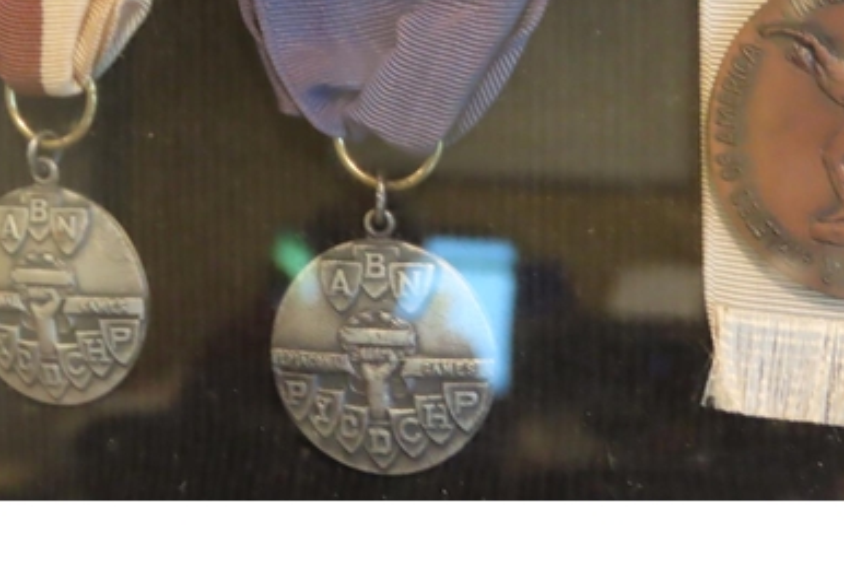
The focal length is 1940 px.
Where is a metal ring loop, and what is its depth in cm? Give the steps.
Pixel: (388, 182)
Edges: (340, 160), (431, 171)
Size in the image = √((431 - 340)² + (171 - 160)²) = 92 px
Physical size ≈ 1.1 cm
Depth = focal length · physical size / size in the image = 1940 · 1.1 / 92 = 23.2 cm
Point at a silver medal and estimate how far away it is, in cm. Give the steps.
Pixel: (385, 348)
Edges: (337, 143), (403, 471)
Size in the image = √((403 - 337)² + (471 - 143)²) = 335 px
Physical size ≈ 3.8 cm
Depth = focal length · physical size / size in the image = 1940 · 3.8 / 335 = 22.0 cm
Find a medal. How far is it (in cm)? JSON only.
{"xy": [392, 27], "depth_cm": 21.9}
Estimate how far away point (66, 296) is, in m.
0.227
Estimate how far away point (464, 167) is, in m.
0.224
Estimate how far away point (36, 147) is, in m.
0.231
